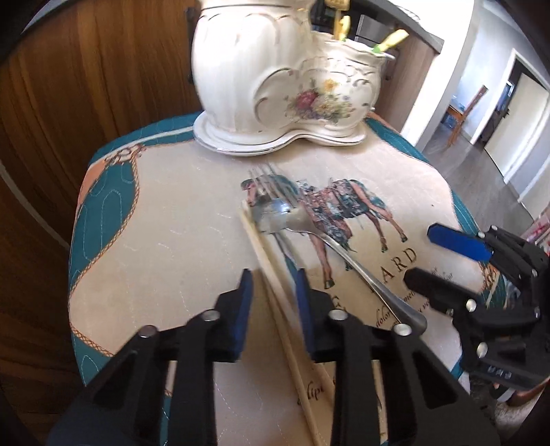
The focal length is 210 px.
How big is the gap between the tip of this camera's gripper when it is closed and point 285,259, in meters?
0.017

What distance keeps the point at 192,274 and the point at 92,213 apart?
11.2cm

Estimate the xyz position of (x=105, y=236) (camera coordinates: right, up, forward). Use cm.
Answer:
(-12.9, -0.9, 12.6)

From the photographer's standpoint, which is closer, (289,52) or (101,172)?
(289,52)

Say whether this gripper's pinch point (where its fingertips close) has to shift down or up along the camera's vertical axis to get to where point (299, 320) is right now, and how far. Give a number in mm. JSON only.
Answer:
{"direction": "down", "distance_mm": 23}

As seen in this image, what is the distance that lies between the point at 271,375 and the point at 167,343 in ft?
0.213

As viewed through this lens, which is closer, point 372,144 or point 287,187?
point 287,187

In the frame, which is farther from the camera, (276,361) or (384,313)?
(384,313)

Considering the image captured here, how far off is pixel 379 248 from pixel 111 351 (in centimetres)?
20.4

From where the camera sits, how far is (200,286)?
0.122 m

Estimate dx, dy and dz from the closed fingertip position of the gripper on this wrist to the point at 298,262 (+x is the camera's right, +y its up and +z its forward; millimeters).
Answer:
(18, 10, 8)

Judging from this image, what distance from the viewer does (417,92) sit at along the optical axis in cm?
69.9

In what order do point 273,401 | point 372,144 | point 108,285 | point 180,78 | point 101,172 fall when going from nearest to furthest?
1. point 273,401
2. point 108,285
3. point 101,172
4. point 372,144
5. point 180,78

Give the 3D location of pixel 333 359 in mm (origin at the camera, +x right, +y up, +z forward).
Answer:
(23, -50, 64)

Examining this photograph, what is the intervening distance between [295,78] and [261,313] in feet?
0.511

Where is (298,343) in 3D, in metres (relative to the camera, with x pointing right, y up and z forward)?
(0.015, -0.069, 0.109)

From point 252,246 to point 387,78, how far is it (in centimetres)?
80.1

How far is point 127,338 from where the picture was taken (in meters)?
0.093

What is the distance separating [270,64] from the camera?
10.6cm

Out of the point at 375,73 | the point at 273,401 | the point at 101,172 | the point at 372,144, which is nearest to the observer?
the point at 273,401

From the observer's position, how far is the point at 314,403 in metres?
0.088

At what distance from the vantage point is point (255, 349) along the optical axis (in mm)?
105

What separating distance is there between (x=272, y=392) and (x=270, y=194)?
14.0cm

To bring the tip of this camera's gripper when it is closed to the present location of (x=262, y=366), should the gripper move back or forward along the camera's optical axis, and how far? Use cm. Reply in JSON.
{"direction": "back", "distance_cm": 3.1}

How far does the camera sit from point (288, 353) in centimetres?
10.5

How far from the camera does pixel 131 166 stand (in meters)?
0.164

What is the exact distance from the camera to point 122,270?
0.382 ft
